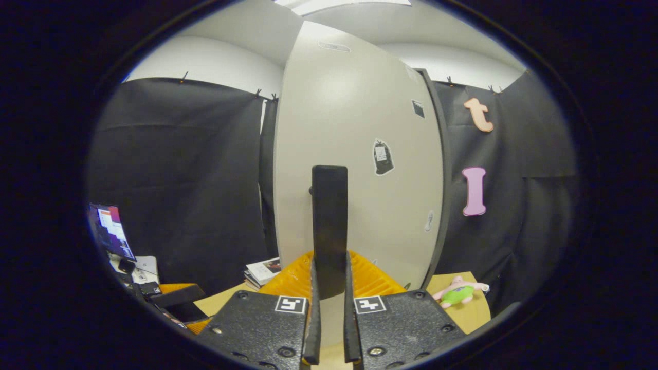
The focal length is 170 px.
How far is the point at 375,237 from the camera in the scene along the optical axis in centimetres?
19.0

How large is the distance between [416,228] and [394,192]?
0.091m

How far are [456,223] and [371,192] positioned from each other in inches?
32.70

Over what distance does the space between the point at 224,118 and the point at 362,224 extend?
779 millimetres

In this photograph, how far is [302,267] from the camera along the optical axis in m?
0.113

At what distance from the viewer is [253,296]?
0.062m

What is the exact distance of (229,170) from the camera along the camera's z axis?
64.0 cm

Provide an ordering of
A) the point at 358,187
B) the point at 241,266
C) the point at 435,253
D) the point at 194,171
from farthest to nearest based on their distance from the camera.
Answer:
the point at 241,266 > the point at 194,171 > the point at 435,253 > the point at 358,187

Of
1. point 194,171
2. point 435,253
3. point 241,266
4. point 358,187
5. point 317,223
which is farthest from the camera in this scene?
point 241,266

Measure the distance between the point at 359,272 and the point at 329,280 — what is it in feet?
0.126

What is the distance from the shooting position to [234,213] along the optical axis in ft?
2.214

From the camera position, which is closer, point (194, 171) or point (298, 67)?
point (298, 67)

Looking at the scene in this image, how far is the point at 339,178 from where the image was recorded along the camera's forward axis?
0.131 m

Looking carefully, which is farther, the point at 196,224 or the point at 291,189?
the point at 196,224

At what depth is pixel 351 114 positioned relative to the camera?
0.548ft

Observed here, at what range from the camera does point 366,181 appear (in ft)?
0.581

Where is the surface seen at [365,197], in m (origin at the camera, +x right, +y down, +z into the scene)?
(0.038, 0.011, 0.177)

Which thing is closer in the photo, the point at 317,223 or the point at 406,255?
the point at 317,223

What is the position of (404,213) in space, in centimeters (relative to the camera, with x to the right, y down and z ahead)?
(10.6, 4.0, 21.5)

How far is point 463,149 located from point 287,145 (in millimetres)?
944

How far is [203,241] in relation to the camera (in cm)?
55.4

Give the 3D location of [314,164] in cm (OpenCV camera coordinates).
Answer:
(-1.5, -2.6, 15.0)

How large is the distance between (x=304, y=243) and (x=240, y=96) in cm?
88.0
